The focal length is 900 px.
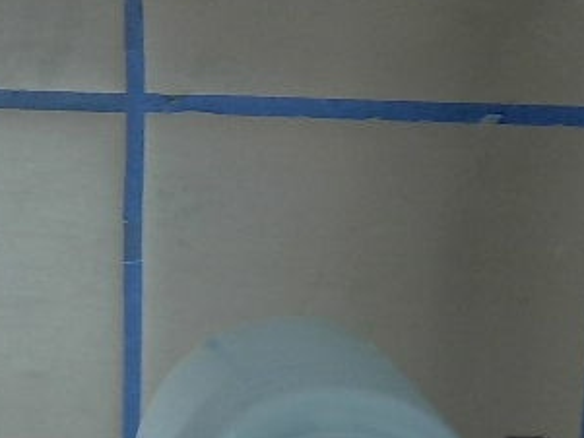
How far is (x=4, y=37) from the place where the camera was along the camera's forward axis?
457 mm

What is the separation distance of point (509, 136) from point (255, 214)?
13.1 cm

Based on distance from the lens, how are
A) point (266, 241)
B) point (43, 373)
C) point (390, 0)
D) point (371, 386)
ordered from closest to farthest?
point (371, 386), point (390, 0), point (266, 241), point (43, 373)

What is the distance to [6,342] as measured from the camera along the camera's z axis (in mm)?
494

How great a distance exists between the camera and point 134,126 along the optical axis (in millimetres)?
459

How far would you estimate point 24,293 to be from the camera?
48.6cm

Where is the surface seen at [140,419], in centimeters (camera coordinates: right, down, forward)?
(-8.2, 10.8, 49.2)

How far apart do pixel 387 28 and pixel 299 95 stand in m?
0.054

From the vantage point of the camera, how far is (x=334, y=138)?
1.472 ft

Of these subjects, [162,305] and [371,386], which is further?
[162,305]

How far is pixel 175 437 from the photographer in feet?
0.567

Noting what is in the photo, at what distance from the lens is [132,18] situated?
447mm

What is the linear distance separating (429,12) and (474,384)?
18.8 centimetres

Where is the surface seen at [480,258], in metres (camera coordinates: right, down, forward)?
(0.093, 0.019, 0.453)

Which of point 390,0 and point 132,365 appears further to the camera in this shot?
point 132,365

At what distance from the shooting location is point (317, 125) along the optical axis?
448 mm

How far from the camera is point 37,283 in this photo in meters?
0.484

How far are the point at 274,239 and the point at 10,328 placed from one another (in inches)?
6.12

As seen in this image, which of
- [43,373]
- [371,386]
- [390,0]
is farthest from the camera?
[43,373]

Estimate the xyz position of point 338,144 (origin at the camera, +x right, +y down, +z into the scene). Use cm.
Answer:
(2.3, -3.7, 44.9)

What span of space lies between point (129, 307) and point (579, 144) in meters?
0.243

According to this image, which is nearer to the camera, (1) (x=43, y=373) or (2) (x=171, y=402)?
(2) (x=171, y=402)

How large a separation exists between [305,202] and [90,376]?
0.154 m
